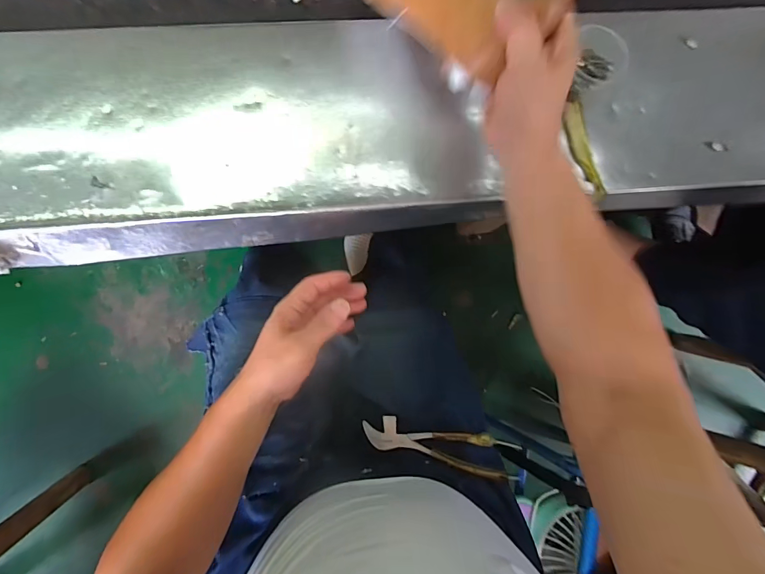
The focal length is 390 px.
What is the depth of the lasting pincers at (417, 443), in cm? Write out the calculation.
Endpoints: (364, 432), (504, 470)
Physical size ≈ 19.0 cm
Apparent size = √((504 - 364)² + (470 - 432)²) = 145 px
Depth = focal length × physical size / apparent size = 390 × 19.0 / 145 = 51.1 cm
